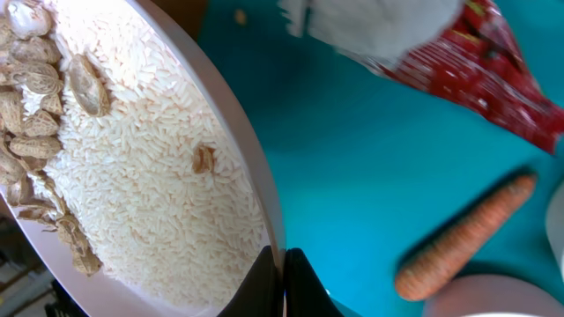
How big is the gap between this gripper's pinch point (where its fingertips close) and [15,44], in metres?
0.133

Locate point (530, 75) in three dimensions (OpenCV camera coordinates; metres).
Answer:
(0.130, -0.044, 0.149)

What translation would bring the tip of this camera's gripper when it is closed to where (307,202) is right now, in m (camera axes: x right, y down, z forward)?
(0.021, 0.003, 0.146)

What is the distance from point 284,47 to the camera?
196 mm

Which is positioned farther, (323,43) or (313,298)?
(323,43)

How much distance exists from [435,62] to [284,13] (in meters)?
0.099

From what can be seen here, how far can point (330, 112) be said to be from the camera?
20.5cm

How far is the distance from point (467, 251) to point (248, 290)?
191 mm

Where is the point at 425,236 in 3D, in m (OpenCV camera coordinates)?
(0.111, 0.060, 0.221)

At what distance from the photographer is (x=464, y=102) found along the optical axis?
0.545 ft

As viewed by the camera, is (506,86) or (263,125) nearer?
(506,86)

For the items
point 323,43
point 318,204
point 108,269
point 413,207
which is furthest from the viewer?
point 318,204

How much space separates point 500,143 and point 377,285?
15.5 cm

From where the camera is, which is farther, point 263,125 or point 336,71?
point 263,125

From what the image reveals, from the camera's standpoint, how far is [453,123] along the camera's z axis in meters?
0.185

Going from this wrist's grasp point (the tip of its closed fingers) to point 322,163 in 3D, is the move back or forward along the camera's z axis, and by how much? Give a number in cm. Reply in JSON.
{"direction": "forward", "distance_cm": 12.7}

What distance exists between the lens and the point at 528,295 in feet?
0.631

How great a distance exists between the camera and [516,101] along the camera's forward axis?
150mm

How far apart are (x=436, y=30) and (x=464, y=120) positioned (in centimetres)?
6.3

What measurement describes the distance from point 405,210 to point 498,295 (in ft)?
0.261

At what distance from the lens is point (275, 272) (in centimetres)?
7.9

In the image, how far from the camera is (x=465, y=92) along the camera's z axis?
164 mm

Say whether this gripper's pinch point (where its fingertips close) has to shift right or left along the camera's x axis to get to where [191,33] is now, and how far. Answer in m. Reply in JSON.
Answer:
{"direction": "left", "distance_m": 0.066}

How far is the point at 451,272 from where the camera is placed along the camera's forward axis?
20.2 cm

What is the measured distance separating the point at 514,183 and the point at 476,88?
0.070 meters

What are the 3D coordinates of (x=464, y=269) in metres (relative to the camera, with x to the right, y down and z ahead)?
(0.142, 0.086, 0.221)

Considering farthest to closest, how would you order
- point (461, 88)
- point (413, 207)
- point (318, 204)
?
1. point (318, 204)
2. point (413, 207)
3. point (461, 88)
